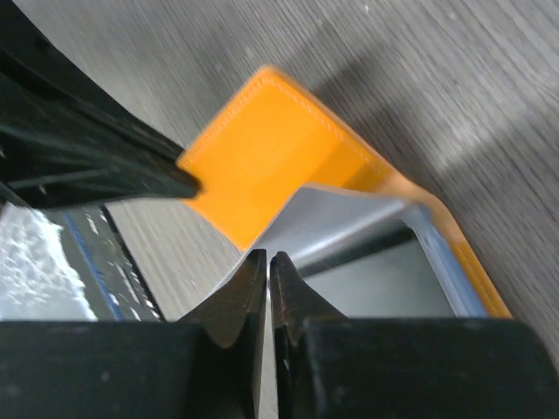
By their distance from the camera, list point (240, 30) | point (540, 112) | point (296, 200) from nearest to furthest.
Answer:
point (540, 112) → point (296, 200) → point (240, 30)

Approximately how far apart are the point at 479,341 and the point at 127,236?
309 mm

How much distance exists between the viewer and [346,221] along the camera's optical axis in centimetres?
16.9

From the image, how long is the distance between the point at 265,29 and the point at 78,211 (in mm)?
260

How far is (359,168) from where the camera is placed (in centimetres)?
14.6

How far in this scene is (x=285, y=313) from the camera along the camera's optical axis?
8.5 centimetres

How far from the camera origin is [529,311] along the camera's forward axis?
141 millimetres

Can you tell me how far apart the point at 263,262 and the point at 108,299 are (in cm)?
27.6

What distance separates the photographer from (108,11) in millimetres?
254

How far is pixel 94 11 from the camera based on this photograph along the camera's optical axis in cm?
26.3

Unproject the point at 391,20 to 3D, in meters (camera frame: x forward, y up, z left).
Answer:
(0.147, 0.071, -0.042)

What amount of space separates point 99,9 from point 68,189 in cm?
14.8

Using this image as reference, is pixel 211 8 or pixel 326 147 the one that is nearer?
pixel 326 147

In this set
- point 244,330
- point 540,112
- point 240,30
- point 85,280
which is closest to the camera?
point 244,330

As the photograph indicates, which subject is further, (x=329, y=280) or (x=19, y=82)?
(x=329, y=280)

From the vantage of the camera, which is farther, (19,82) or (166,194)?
(166,194)

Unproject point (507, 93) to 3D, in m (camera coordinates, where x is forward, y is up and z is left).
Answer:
(0.130, 0.038, -0.076)

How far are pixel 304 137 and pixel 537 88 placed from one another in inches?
3.00

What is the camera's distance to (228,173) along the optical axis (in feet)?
0.545

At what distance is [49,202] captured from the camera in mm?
182

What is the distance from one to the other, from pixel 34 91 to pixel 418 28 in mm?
145

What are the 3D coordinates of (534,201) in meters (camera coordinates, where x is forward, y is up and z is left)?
(0.132, 0.003, -0.086)

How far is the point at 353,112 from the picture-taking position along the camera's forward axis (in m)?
0.165
